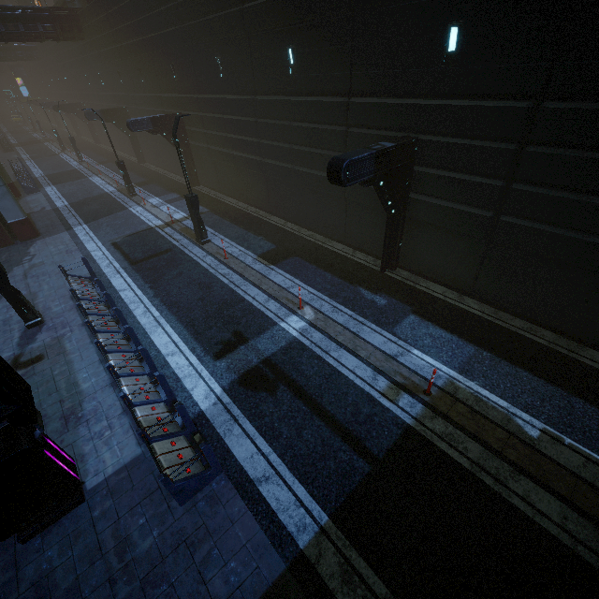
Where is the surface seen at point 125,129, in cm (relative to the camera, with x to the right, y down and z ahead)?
(-1671, -1635, 2883)

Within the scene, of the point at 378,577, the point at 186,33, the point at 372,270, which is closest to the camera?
the point at 378,577

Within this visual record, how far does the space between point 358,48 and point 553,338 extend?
1117 centimetres

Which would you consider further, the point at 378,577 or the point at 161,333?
the point at 161,333

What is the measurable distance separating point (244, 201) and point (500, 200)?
15.3 m

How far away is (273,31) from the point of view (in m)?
12.2

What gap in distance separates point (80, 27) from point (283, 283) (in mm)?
34229

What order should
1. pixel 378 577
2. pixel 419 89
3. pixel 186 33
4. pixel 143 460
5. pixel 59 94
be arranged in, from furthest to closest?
pixel 59 94 > pixel 186 33 > pixel 419 89 > pixel 143 460 > pixel 378 577

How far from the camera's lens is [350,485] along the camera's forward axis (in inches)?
247

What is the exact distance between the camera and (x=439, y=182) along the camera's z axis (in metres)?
9.76

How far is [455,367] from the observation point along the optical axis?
27.8 feet

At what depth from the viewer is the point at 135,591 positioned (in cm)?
518

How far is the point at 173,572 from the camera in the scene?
5348 millimetres

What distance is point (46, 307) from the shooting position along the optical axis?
11.9 m

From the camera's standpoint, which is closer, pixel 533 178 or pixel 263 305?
pixel 533 178

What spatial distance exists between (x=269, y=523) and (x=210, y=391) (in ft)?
11.8

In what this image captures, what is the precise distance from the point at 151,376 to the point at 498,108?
1189 cm

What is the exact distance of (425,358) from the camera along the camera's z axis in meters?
8.77

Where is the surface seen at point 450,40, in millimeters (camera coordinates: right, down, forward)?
(4022, -6885, 7969)

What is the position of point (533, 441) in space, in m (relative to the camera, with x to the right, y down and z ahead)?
(5.30, 3.20, 6.77)

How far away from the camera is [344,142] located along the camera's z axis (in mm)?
11867

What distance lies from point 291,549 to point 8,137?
78.9 metres

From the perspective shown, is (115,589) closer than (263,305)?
Yes
